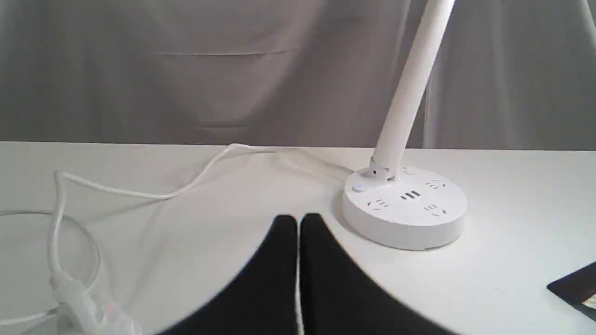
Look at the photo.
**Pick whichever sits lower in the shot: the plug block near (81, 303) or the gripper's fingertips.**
the plug block near (81, 303)

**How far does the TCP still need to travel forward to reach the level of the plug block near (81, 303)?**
14.7 centimetres

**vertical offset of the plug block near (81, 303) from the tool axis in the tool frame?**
14.5 centimetres down

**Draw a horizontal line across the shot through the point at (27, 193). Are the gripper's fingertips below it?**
yes

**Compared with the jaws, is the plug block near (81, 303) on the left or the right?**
left

